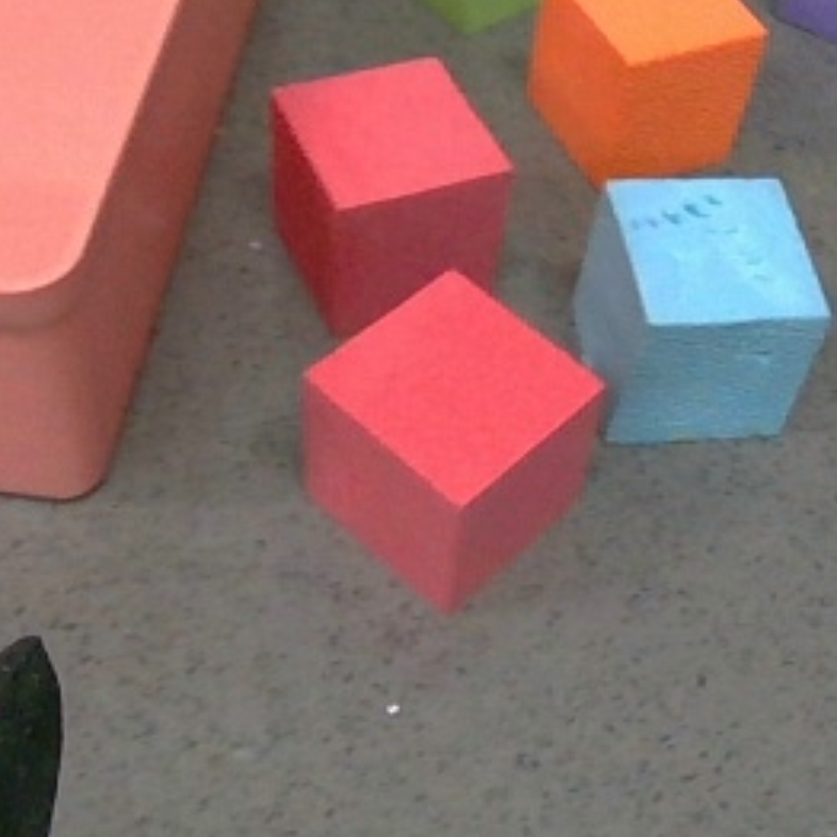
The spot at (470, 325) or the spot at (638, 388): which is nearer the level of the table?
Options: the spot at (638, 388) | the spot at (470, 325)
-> the spot at (638, 388)
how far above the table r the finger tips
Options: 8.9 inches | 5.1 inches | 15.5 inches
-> 8.9 inches
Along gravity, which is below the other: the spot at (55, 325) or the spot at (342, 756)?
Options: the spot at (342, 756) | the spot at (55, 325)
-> the spot at (342, 756)
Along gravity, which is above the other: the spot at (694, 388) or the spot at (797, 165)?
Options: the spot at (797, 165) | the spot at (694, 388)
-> the spot at (694, 388)
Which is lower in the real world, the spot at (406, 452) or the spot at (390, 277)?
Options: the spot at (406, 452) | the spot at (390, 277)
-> the spot at (390, 277)
